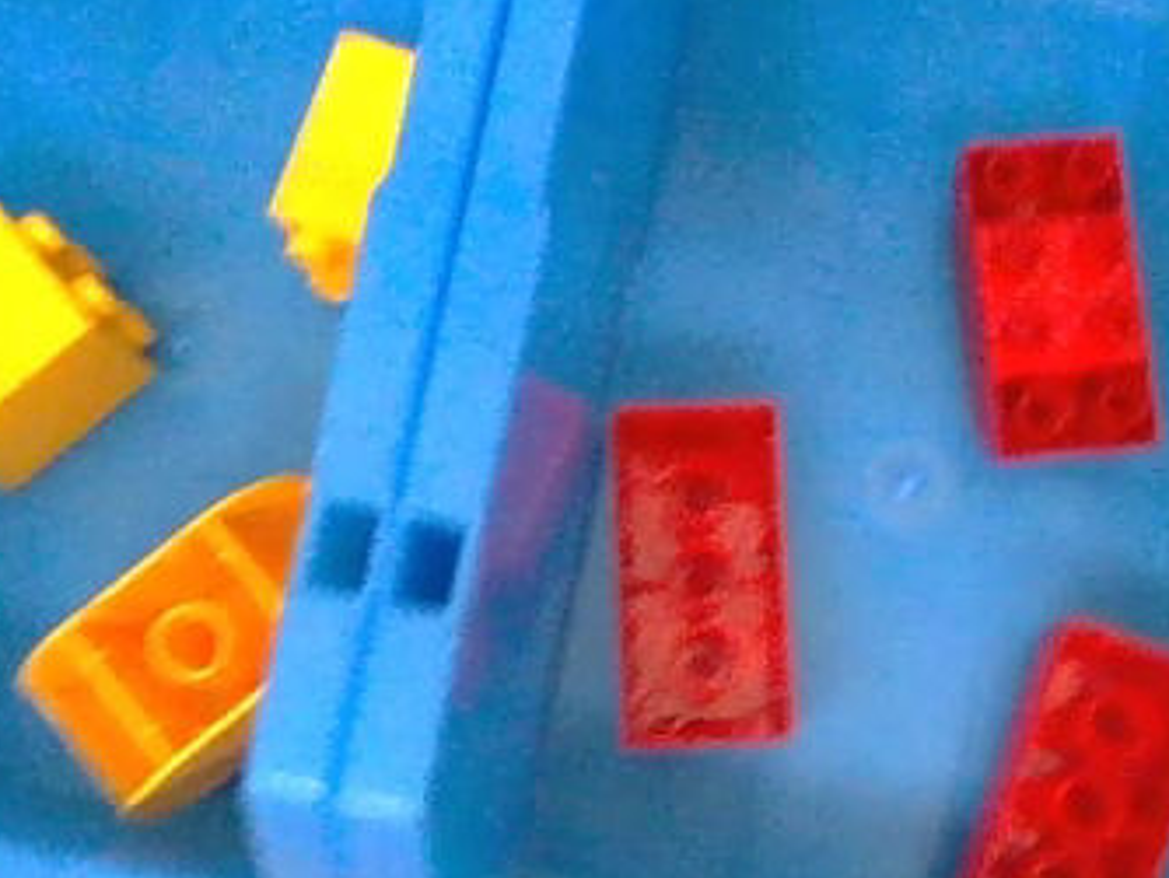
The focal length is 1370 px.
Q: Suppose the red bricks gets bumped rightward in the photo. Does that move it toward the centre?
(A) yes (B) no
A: B
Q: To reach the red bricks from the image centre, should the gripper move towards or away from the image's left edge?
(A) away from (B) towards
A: A
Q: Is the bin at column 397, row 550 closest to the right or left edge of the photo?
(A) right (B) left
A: B
